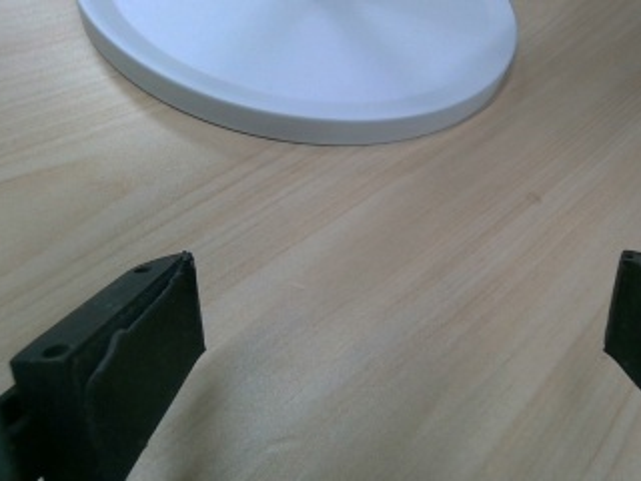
- What's the range from the camera to the surface at (x=341, y=383)?
- about 12.1 centimeters
- What's the range from the camera to the surface at (x=53, y=175)?
- about 14.9 centimeters
- What's the range from the camera to the surface at (x=109, y=195)?
- about 14.7 centimeters
- What's the range from the camera to the surface at (x=521, y=191)?
- about 16.8 centimeters
- What's the range from the camera to the surface at (x=179, y=191)?
- about 15.1 centimeters
- What's the range from the camera to the surface at (x=161, y=323)?
- about 7.7 centimeters
- Camera distance of the surface at (x=609, y=221)?
- about 16.4 centimeters
- how far the surface at (x=521, y=191) from the surface at (x=341, y=383)
- about 10.7 centimeters
